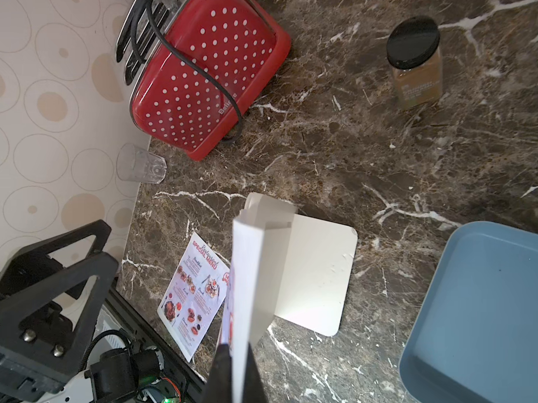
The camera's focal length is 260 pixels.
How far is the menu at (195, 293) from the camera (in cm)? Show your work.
True size ~ 20.6 cm
Endpoints: (174, 339), (214, 253)
Size in pixels = sqrt((214 - 174)**2 + (339 - 253)**2) = 95 px
Distance = focal length * true size / size in pixels = 260 * 20.6 / 95 = 56.4 cm
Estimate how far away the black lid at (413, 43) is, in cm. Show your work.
True size ~ 4.5 cm
Endpoints: (405, 20), (420, 64)
Size in pixels = sqrt((420 - 405)**2 + (64 - 20)**2) = 46 px
Distance = focal length * true size / size in pixels = 260 * 4.5 / 46 = 25.4 cm
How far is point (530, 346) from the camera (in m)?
0.25
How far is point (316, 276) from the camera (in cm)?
37.3
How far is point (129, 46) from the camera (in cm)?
40.6
